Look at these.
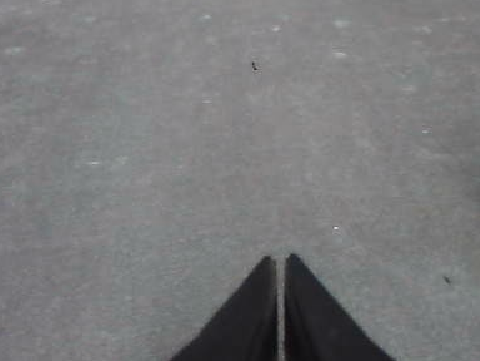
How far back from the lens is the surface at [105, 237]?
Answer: The camera is 12.3 inches from the surface at [105, 237].
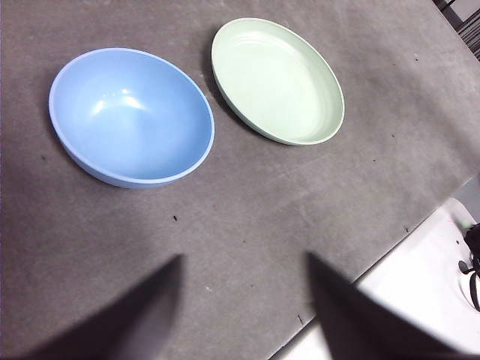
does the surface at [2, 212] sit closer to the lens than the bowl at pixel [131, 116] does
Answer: yes
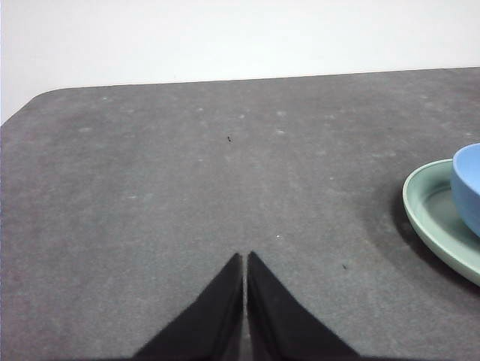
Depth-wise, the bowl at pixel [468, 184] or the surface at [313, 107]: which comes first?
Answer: It's the bowl at pixel [468, 184].
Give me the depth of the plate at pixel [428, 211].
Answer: 13.1 inches or so.
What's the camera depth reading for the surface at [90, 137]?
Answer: About 18.9 inches from the camera.
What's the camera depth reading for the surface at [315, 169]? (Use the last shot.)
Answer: Roughly 15.9 inches.
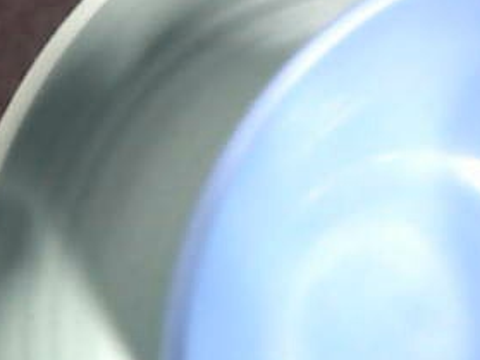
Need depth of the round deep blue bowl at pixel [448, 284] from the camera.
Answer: It's roughly 7.4 inches from the lens.
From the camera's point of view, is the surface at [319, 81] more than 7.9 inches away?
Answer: no
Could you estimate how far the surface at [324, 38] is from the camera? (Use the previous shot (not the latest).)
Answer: Close to 26.8 inches.
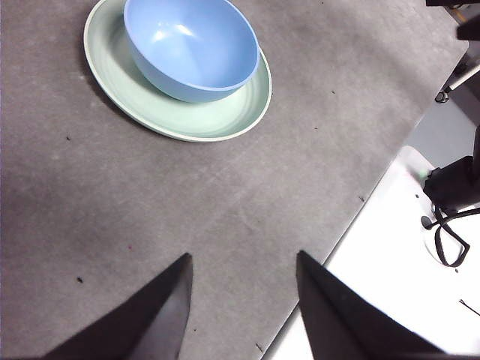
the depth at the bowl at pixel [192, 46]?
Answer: Its depth is about 15.7 inches.
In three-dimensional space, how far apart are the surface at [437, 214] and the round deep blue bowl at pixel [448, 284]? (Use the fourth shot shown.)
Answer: Straight line: 0.7 inches.
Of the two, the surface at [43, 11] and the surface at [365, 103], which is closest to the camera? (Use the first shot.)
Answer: The nearer one is the surface at [365, 103].
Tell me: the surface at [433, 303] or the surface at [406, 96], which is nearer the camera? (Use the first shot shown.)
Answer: The surface at [433, 303] sits closer.
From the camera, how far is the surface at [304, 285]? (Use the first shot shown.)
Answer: Depth: 4.2 inches.
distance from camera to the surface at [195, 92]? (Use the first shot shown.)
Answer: About 17.2 inches.
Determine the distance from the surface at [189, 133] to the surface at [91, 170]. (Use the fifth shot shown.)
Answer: It's about 3.9 inches.
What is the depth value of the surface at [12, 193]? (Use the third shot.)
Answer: Roughly 14.4 inches.
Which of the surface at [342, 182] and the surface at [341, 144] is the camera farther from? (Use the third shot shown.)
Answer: the surface at [341, 144]
